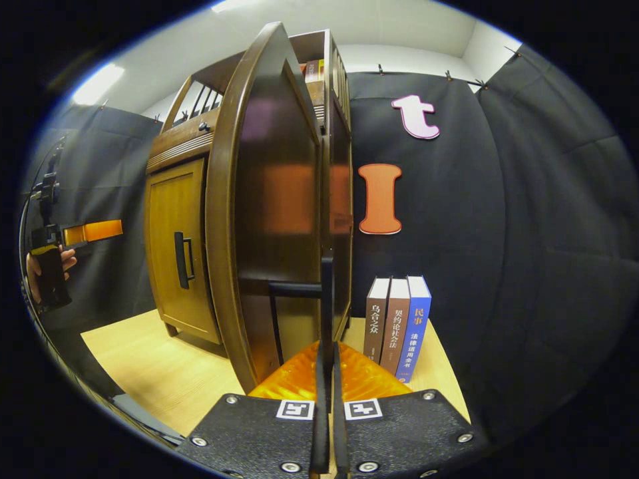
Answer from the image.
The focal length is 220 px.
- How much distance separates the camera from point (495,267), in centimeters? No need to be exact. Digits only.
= 64
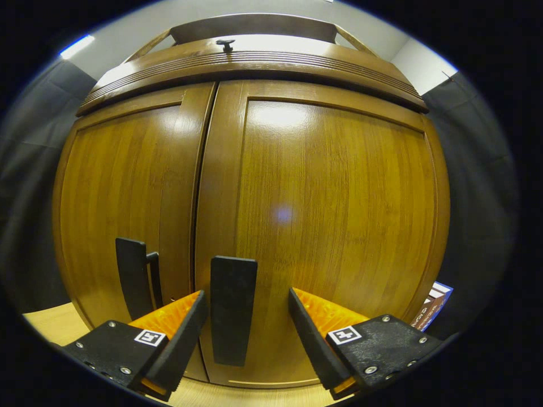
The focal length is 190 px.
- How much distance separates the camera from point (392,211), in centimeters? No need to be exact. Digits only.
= 14
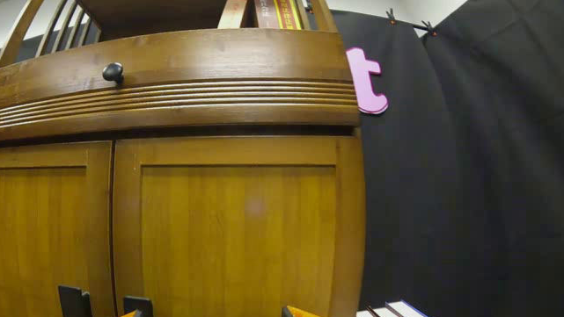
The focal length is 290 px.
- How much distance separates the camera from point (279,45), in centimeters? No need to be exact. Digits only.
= 33
